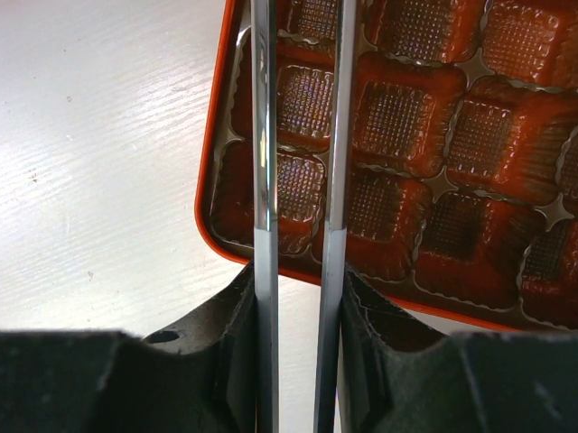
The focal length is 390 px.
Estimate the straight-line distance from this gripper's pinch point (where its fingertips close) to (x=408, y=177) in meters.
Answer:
0.061

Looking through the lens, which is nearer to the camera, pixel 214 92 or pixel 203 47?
pixel 214 92

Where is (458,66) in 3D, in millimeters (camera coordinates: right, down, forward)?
(62, -55, 140)

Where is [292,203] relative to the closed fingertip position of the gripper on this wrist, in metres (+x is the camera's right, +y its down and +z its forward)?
(-0.002, -0.023, 0.036)

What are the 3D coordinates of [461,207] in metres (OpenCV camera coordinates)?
(0.072, -0.004, 0.160)

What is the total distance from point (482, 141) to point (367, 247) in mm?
64

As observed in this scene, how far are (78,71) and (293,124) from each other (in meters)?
0.128

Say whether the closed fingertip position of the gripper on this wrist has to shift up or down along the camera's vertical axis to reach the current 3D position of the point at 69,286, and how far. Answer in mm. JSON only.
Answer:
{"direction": "down", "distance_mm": 26}

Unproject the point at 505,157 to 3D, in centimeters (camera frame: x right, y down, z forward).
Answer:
(8.7, -2.4, 15.3)

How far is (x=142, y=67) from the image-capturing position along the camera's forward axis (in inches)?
8.21

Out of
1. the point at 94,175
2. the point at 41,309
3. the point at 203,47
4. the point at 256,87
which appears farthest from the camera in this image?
the point at 41,309

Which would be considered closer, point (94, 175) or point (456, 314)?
point (456, 314)

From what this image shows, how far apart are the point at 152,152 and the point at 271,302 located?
0.147 metres

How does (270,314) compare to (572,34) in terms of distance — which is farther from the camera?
(572,34)

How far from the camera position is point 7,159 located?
0.770 feet

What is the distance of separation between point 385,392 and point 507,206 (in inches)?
5.11

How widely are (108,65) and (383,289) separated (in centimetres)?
18.3

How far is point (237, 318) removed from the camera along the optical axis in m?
0.086

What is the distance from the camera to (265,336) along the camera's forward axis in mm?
91

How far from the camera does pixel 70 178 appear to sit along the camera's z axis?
0.229 meters

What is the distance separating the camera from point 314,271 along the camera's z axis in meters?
0.156

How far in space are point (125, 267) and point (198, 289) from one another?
0.047 m

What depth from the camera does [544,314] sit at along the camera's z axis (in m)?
0.149

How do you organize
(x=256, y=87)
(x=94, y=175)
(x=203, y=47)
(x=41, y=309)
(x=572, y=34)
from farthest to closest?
1. (x=41, y=309)
2. (x=94, y=175)
3. (x=203, y=47)
4. (x=572, y=34)
5. (x=256, y=87)

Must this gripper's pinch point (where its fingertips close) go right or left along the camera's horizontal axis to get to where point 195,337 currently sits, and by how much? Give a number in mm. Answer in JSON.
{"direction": "left", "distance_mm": 21}

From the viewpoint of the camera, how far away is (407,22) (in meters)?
0.160

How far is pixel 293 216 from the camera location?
18.5cm
